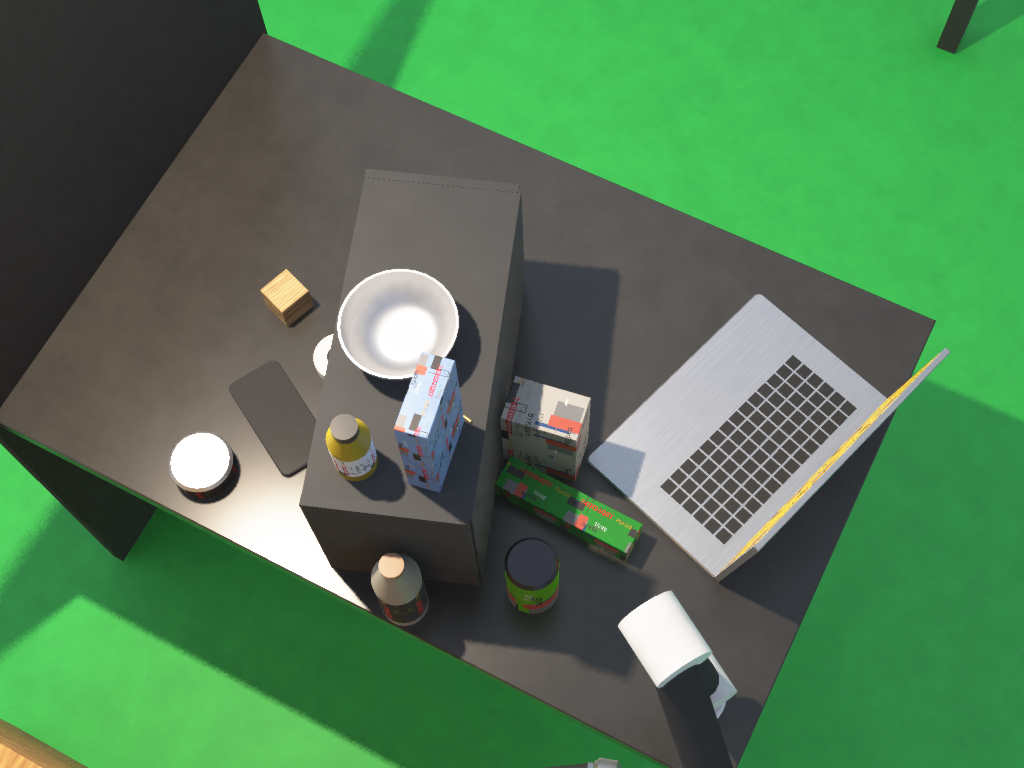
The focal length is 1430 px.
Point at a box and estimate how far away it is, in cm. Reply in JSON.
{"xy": [568, 508], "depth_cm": 181.9}
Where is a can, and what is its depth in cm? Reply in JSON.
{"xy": [202, 465], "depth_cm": 186.0}
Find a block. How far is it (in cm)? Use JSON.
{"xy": [287, 297], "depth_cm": 193.9}
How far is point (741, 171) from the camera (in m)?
2.827
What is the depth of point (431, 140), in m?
2.087
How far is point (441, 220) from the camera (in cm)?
173.9
